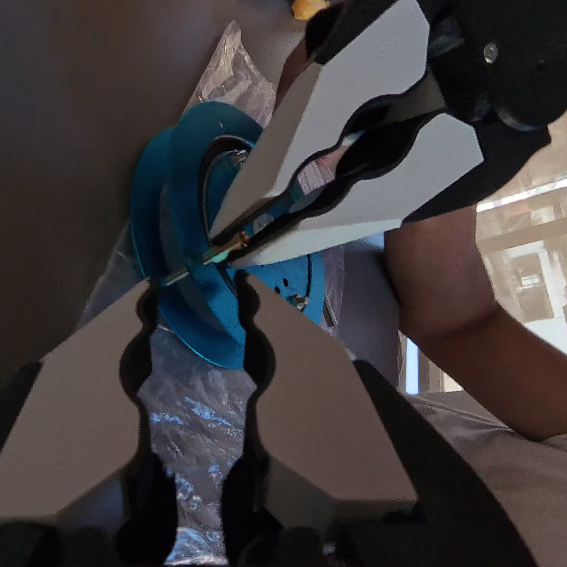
Could you estimate how far the spot at pixel 270,252 is from the camera, in centimeters? Roughly is fine. Number only. -> 14
Could you estimate how far the spot at pixel 415,528 is from the camera, in centimeters? Roughly is fine. Number only. -> 6
Could you estimate how far the spot at pixel 506,169 is from the camera, in centimeters? Roughly is fine. Number only. -> 18
